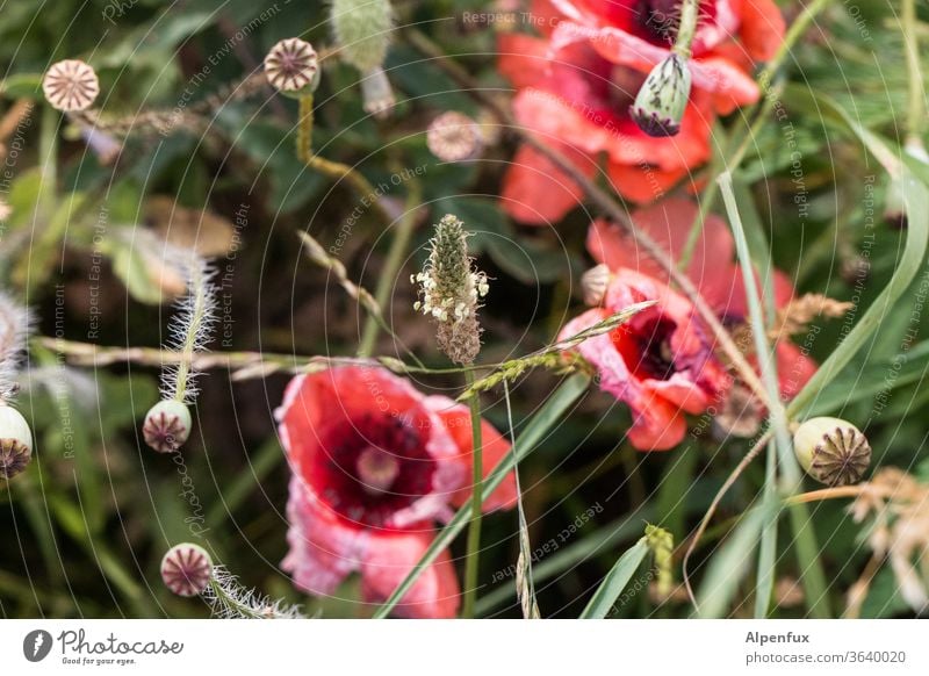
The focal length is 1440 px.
From one end to the other, the green poppy seed capsule at pixel (663, 98) is roughly 1.8 centimetres.
From where the picture was taken, the green grass blade at pixel (782, 430) is about 32.0 centimetres away.
Width-wise, the red poppy flower at pixel (376, 483) comes in at 5.2 centimetres.
In this image, the depth of the red poppy flower at pixel (376, 483) is roughly 33.9 centimetres.
The true width of the green poppy seed capsule at pixel (663, 98) is 1.1 centimetres.
The distance of the green poppy seed capsule at pixel (663, 98) from the green grass blade at pixel (782, 430) is about 7.8 centimetres.
